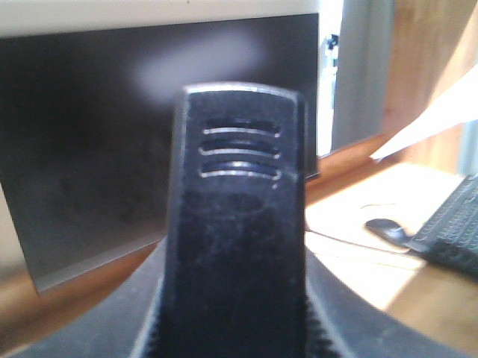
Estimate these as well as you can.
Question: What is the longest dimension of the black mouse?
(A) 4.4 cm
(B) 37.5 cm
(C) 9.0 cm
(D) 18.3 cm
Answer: C

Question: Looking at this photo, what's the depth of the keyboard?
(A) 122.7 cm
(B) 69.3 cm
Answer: B

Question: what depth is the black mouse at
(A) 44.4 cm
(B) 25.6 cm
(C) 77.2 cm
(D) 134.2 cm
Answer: C

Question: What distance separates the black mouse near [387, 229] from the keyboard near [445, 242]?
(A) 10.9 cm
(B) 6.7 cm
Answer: A

